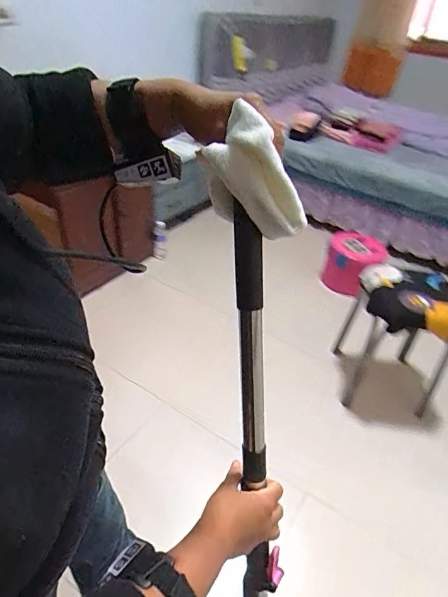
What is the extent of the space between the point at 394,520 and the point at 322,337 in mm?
777

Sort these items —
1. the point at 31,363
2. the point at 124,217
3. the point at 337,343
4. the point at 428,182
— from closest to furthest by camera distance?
the point at 31,363 < the point at 124,217 < the point at 337,343 < the point at 428,182

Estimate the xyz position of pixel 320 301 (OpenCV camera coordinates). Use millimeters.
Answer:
(483, 14, 1977)

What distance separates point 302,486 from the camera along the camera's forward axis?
135.1 cm

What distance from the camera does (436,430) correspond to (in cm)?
152.2

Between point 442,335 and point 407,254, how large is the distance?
1.223m

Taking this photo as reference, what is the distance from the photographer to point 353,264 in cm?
213.7

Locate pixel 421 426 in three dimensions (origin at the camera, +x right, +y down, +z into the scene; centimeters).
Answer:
(77.5, 50.3, 155.4)

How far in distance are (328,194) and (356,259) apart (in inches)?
25.24

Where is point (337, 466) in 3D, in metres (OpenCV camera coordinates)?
(0.446, 0.660, 1.563)

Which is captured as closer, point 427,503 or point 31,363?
point 31,363

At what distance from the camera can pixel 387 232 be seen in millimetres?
2443

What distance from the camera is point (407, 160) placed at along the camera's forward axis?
89.30 inches

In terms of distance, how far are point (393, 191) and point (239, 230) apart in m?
2.242

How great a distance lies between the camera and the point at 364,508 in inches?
56.97

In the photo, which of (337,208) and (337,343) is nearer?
(337,343)

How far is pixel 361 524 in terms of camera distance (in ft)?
4.615

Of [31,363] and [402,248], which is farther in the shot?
[402,248]

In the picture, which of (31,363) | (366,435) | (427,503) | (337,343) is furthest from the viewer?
(337,343)

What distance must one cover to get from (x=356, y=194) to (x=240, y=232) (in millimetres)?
2313

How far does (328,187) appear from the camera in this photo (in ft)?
8.415

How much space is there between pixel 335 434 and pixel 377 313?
564mm

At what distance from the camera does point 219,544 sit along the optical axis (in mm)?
382
